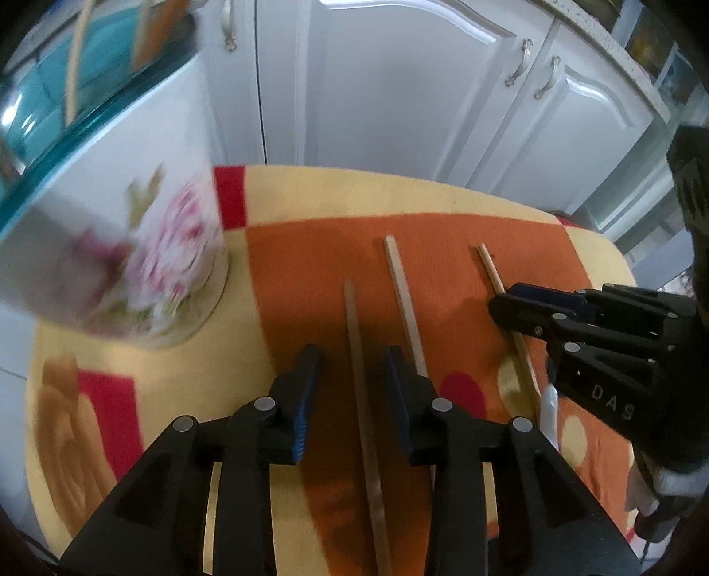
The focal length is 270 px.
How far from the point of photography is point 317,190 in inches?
6.75

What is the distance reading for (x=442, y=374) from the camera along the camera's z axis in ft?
0.43

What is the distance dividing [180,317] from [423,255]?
13.5 centimetres

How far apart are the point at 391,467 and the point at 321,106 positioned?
0.48 m

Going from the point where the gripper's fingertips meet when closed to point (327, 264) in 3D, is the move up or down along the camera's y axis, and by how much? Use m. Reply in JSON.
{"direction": "up", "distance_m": 0.049}

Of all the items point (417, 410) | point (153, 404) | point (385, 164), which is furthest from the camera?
point (385, 164)

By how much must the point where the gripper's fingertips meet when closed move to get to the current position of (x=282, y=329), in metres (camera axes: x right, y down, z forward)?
(-0.034, -0.015, 0.001)

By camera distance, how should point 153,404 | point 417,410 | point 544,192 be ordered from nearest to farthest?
point 417,410 < point 153,404 < point 544,192

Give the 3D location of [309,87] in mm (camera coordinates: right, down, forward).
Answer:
(-65, -322, 344)

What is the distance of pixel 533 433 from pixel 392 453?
71mm

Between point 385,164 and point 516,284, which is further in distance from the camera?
point 385,164

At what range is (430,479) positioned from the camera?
0.347 ft

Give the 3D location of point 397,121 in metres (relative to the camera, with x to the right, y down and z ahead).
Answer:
(0.083, -0.299, 0.413)

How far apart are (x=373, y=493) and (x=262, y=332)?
9.5cm

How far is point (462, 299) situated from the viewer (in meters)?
0.15

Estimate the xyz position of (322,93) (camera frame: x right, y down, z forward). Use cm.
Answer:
(-4.5, -31.7, 35.6)

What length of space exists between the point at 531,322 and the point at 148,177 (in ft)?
0.54

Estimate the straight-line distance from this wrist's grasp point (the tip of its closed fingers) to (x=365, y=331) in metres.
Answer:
0.02

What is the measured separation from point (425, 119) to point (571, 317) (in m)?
0.45

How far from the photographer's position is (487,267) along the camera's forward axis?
0.527ft

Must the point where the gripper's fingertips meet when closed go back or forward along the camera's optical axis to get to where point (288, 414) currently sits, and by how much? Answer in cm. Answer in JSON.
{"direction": "back", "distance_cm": 5.4}

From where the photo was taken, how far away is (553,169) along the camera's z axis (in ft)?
1.59

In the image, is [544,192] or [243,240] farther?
[544,192]

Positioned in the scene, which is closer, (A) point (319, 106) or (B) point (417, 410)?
(B) point (417, 410)

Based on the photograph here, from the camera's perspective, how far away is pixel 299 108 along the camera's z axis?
381 millimetres

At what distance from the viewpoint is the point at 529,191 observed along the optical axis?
1.869 feet

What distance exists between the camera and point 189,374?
11.5 centimetres
